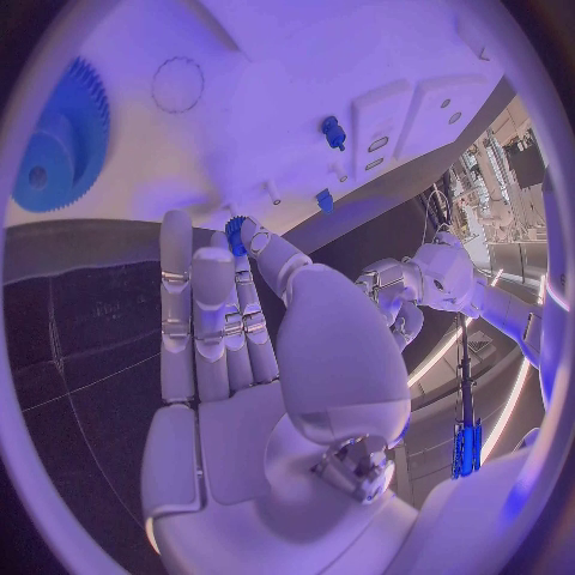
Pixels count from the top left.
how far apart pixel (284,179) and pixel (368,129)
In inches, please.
The actual distance between pixel (284,179) and pixel (368,129) is close to 3.4 in.

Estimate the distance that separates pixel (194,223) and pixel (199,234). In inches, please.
Measured in 3D, the distance from pixel (194,223) to pixel (199,234) is 1.0 in.

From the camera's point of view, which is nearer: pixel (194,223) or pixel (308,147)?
Depth-wise, of pixel (194,223) and pixel (308,147), the nearer is pixel (308,147).

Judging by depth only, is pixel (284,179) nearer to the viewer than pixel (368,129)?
no

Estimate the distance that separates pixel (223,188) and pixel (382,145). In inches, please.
The 3D distance between pixel (223,188) and pixel (382,145) comes to 6.4 in.

